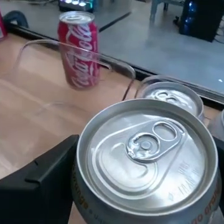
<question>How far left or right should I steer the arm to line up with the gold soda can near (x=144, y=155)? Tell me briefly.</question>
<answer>0.5 cm to the left.</answer>
